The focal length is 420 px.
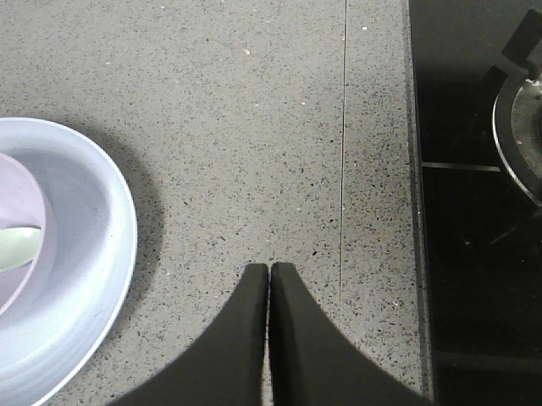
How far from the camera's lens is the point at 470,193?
0.319 meters

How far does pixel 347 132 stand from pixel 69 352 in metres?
0.258

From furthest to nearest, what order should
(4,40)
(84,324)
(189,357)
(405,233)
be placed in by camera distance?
(4,40), (405,233), (84,324), (189,357)

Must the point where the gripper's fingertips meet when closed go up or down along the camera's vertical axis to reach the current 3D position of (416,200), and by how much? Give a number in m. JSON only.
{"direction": "up", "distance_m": 0.022}

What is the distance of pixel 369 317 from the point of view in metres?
0.282

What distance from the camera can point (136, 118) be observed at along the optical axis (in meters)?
0.364

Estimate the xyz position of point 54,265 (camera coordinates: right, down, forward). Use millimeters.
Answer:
(-156, 55, 303)

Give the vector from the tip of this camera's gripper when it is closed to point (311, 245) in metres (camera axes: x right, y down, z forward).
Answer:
(0.029, 0.012, 0.185)

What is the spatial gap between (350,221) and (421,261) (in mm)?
57

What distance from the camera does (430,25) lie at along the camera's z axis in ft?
1.307

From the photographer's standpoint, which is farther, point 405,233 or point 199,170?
point 199,170

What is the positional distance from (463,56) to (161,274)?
0.320m

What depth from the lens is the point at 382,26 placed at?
40.3cm

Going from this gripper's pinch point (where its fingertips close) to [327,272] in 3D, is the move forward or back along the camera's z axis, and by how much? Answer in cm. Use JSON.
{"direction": "forward", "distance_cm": 17.6}

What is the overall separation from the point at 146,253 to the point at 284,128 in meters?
0.149

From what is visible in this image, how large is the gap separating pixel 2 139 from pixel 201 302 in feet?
0.680

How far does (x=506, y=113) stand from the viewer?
0.347 metres

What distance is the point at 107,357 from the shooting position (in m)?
0.277

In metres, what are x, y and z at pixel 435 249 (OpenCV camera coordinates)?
(0.117, 0.044, 0.300)

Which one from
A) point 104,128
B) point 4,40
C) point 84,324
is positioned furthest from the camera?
point 4,40

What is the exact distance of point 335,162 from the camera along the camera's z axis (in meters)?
0.336

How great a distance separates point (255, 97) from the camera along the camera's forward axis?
0.369m

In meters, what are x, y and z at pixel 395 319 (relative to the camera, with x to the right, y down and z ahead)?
(0.082, 0.087, 0.281)

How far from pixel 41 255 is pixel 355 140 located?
24.0 cm

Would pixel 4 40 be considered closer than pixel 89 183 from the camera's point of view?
No

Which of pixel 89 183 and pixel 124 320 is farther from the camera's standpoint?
pixel 89 183

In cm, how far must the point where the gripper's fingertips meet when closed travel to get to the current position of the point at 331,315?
17.7
